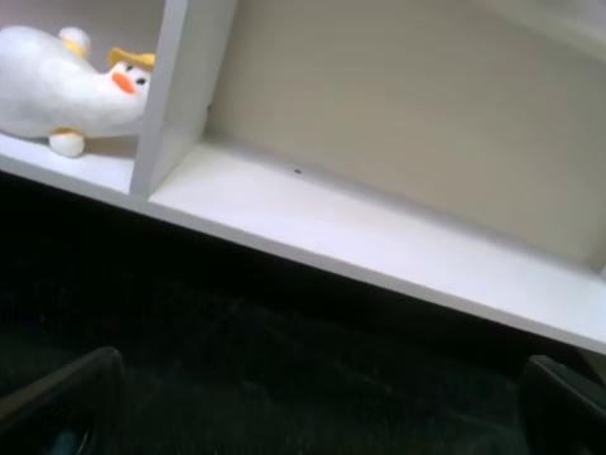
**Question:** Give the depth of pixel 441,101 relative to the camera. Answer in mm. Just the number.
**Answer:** 457

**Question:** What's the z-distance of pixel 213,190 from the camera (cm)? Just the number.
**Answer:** 35.4

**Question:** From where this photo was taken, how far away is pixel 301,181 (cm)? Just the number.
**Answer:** 44.5

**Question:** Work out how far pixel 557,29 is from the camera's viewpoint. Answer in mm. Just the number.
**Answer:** 416

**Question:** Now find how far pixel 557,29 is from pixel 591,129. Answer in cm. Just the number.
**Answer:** 12.3

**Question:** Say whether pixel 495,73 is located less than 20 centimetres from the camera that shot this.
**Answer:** No

